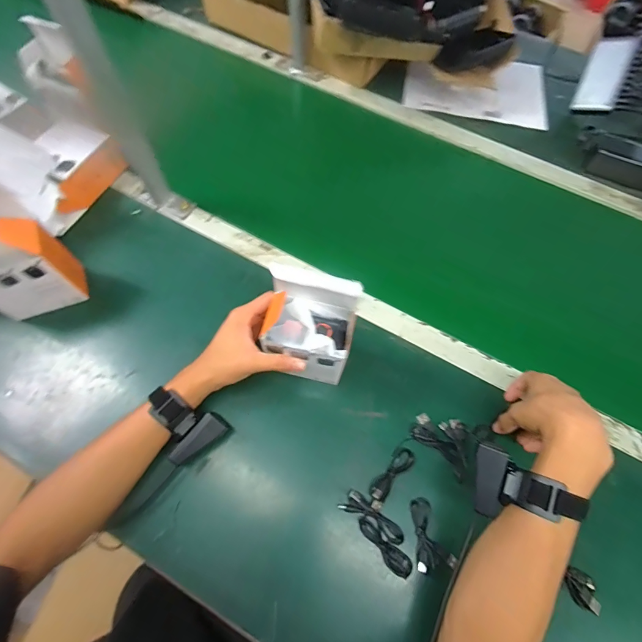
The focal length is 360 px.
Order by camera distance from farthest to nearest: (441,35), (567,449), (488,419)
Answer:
(441,35)
(488,419)
(567,449)

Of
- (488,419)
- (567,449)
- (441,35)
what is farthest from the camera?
(441,35)

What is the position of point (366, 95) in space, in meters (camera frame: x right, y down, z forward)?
(0.093, -0.463, 0.738)

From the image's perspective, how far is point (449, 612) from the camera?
351 millimetres

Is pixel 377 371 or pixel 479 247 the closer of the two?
pixel 377 371

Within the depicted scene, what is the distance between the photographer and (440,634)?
1.142ft

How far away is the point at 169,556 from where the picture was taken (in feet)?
1.31

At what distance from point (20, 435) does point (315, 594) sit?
40.3 centimetres

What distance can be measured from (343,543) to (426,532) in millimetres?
98

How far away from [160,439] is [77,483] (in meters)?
0.08

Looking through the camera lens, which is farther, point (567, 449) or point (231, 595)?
point (231, 595)

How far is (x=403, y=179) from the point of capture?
0.77 metres

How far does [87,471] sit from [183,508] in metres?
0.11

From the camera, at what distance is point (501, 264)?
2.403ft

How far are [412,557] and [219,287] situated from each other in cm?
43.6

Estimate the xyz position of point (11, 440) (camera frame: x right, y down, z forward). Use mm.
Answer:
(-386, 149, 448)

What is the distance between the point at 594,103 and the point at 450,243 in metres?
0.38

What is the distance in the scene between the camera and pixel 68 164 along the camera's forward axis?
536 mm

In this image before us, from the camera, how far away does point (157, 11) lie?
0.83m

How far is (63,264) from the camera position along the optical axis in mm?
464

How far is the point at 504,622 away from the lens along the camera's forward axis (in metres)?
0.32

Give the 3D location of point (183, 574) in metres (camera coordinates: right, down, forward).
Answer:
(-0.151, 0.278, 0.395)

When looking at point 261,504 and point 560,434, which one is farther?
point 261,504
